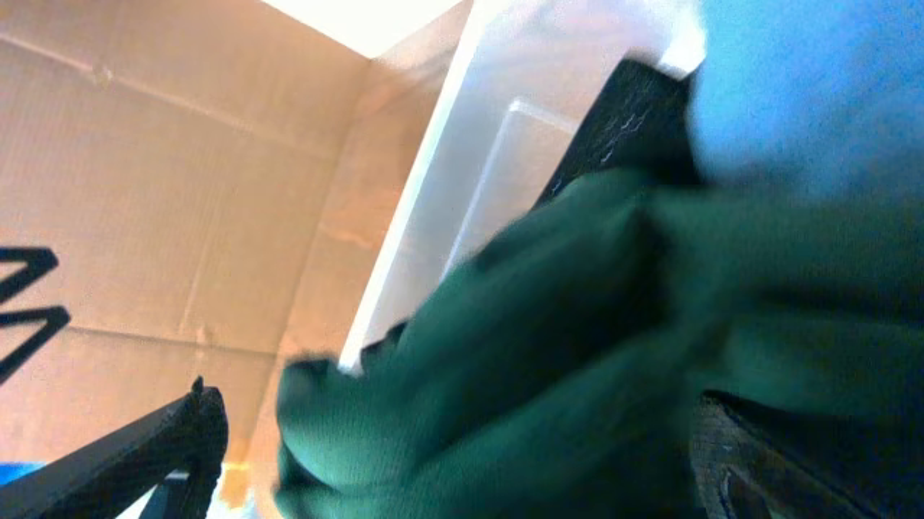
fingertip-to-blue cloth at x=806, y=114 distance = 5 inches
